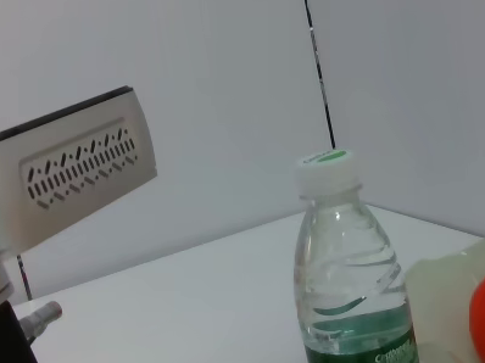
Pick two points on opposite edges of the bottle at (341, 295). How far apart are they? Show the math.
Physical size ≈ 5.6 cm
Endpoints: (296, 304), (403, 284)
Size in the image = √((403 - 296)² + (304 - 284)²) = 109 px
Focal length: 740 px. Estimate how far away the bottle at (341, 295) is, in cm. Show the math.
Distance = focal length × physical size / size in the image = 740 × 5.6 / 109 = 38.0 cm
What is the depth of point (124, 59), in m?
0.850
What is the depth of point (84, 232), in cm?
85.2
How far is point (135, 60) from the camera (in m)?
0.855
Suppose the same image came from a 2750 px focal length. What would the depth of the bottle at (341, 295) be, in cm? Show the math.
Distance = focal length × physical size / size in the image = 2750 × 5.6 / 109 = 141.3 cm
